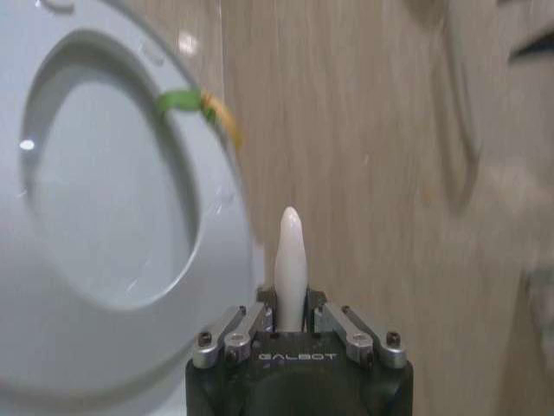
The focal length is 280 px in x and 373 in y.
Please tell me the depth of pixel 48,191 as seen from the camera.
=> Roughly 32.1 cm
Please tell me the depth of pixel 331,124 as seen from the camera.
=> Roughly 72.5 cm
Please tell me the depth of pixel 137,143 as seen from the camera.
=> Roughly 43.4 cm
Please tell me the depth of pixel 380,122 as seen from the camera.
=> Roughly 64.6 cm
